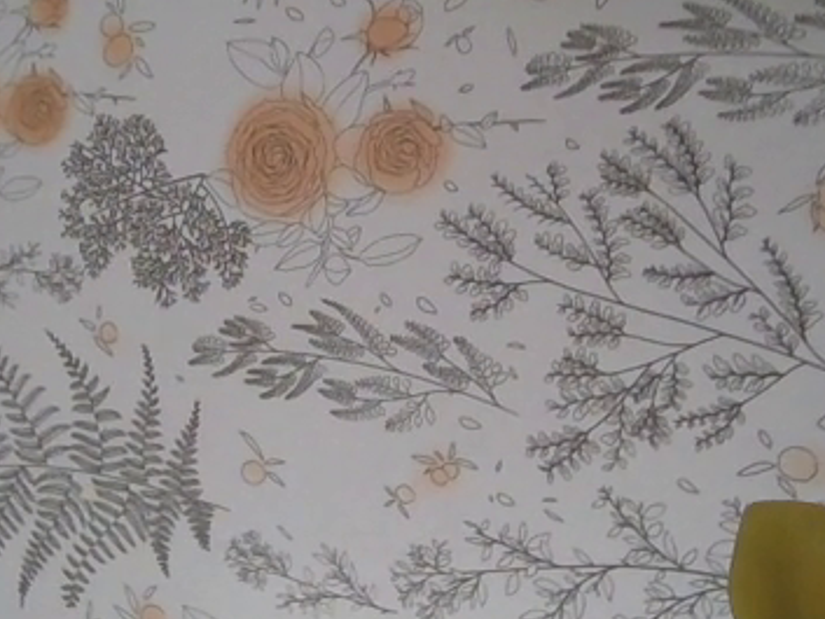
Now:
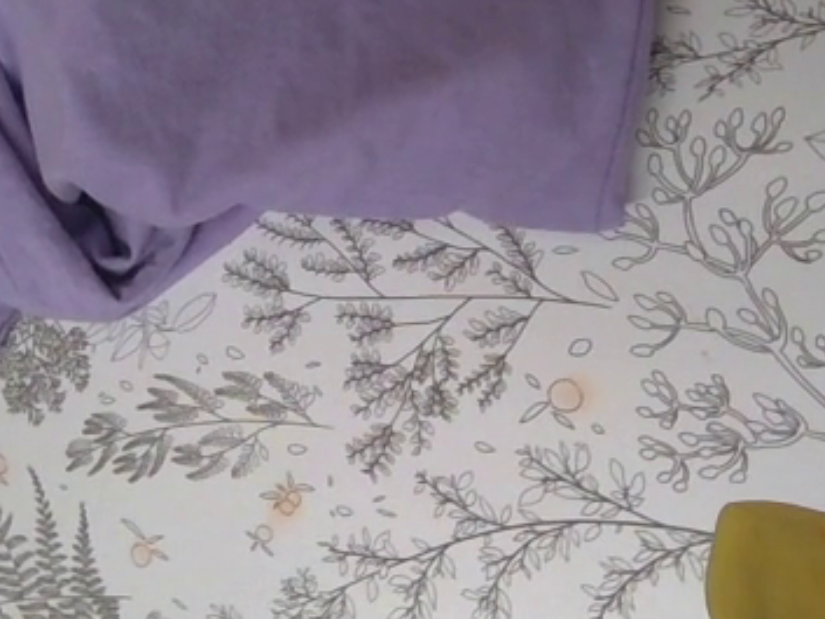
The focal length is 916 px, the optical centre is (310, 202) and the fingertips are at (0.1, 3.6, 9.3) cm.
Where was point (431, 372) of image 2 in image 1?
[651, 395]
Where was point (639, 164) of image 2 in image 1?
out of view
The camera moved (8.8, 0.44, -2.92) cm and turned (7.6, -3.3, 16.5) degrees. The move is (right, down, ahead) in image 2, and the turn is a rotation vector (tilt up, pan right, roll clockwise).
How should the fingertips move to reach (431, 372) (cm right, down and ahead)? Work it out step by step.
In image 1: (651, 395)
Lens distortion: small
Corrected for the turn = (651, 395) rotated by (-7.6, 3.3, -16.5) degrees = (785, 411)
Shift in x = 785 − 431 = 354 px
Pixels from centre = 785 − 310 = 475 px
Depth = (focal length × move right − pixels from centre × move ahead) / shift = (916 × 8.8 − 475 × (-2.92)) / 354 = (8060.8 − (-1387)) / 354 = 9447.8 / 354 = 26.7 cm
Right of the camera = (x − centre x) × depth / focal length = (431 − 310) × 26.7 / 916 = 3.5 cm
Down from the camera = (y − centre y) × depth / focal length = (372 − 202) × 26.7 / 916 = 5.0 cm
From the fingertips = (right, down, depth) − fingertips = (3.5, 5.0, 26.7) − (0.1, 3.6, 9.3) = (3.4, 1.4, 17.4) cm
Between the fingers? no
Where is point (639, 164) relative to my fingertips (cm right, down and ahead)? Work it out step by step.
In image 1: out of view, so can't triangulate
Depth ≈ 23.8 cm
Right of the camera = (x − centre x) × depth / focal length = (639 − 310) × 23.8 / 916 = 8.5 cm
Down from the camera = (y − centre y) × depth / focal length = (164 − 202) × 23.8 / 916 = -1.0 cm
From the fingertips = (right, down, depth) − fingertips = (8.5, -1.0, 23.8) − (0.1, 3.6, 9.3) = (8.4, -4.6, 14.5) cm
Between the fingers? no
